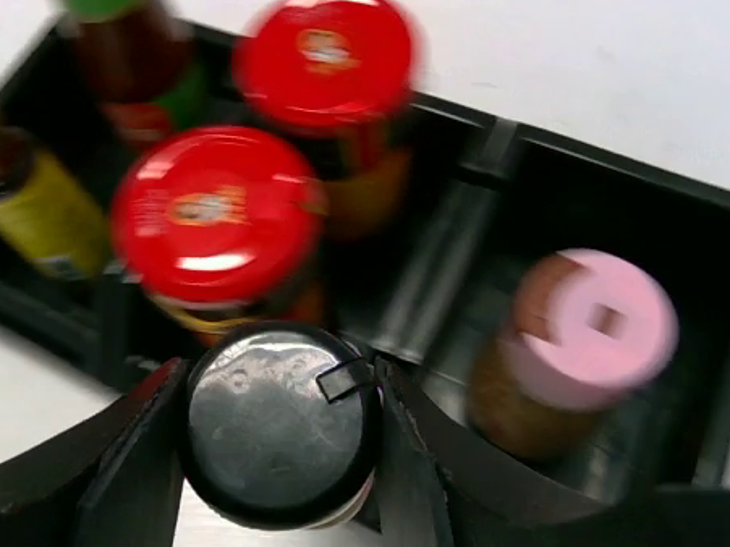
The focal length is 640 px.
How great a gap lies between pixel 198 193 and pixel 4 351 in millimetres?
203

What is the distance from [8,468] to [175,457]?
4.6 cm

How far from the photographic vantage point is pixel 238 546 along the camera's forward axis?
11.25 inches

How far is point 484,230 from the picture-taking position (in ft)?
0.88

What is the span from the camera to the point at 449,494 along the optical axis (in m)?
0.08

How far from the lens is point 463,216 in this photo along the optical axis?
0.27m

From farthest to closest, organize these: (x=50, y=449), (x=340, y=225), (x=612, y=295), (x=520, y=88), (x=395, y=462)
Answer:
(x=520, y=88)
(x=340, y=225)
(x=612, y=295)
(x=395, y=462)
(x=50, y=449)

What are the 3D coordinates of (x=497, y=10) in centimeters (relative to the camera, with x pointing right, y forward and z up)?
(8.4, 42.1, 16.8)

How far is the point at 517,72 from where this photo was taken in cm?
39.9

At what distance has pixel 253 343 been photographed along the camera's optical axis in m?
0.12

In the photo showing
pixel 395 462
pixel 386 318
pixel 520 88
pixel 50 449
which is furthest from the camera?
pixel 520 88

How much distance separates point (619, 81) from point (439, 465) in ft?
1.20

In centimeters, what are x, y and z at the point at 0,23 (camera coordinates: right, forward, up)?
(-26.2, 44.0, 18.0)

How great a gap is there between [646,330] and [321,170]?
126 mm

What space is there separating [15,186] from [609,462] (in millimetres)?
289

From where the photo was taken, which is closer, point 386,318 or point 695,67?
point 386,318

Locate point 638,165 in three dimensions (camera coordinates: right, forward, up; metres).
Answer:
(0.112, 0.274, 0.044)

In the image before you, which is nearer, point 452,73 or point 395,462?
point 395,462

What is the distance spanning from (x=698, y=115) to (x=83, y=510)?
39.8 cm

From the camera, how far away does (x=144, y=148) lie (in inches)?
12.86

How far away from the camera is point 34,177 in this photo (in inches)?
10.26

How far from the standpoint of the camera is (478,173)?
0.902 feet

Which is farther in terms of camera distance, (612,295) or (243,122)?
(243,122)
